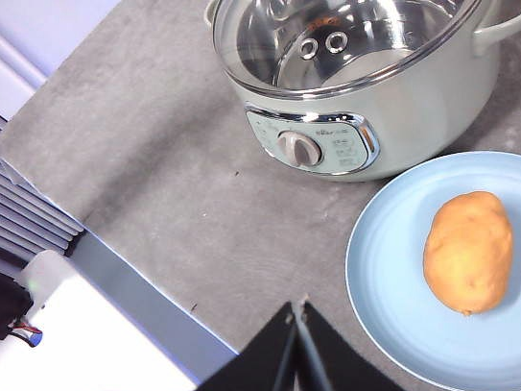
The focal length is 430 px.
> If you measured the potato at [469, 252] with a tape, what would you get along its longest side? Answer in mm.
92 millimeters
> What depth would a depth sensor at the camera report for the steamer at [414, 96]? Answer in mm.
324 millimeters
